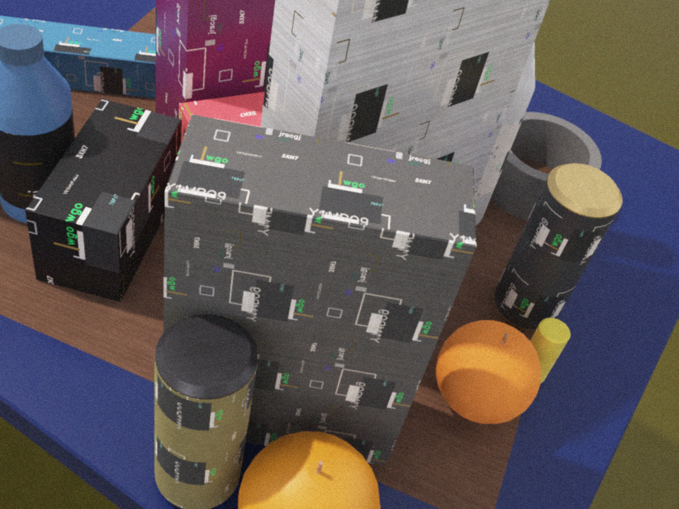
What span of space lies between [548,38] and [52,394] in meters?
2.14

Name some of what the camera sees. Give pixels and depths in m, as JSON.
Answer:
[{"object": "can", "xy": [556, 244], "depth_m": 0.582}]

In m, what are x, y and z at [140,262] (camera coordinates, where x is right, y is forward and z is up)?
(-0.151, 0.634, -0.006)

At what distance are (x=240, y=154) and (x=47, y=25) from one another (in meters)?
0.43

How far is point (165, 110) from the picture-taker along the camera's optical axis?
71.7 cm

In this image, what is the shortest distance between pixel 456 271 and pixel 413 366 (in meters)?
0.08

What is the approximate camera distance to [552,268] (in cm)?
59.8

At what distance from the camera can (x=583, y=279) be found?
70.2 cm

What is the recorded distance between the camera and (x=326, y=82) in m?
0.45

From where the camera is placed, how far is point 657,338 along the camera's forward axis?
671 millimetres

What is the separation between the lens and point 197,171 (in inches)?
15.77

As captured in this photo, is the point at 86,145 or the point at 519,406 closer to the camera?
the point at 519,406

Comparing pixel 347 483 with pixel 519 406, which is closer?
pixel 347 483

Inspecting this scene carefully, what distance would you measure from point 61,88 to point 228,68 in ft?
0.43

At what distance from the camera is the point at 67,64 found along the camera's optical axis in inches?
29.15

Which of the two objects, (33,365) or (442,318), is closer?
(442,318)

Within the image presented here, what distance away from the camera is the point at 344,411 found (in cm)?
51.0

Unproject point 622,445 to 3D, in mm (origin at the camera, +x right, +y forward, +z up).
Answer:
(506, 1496, -341)
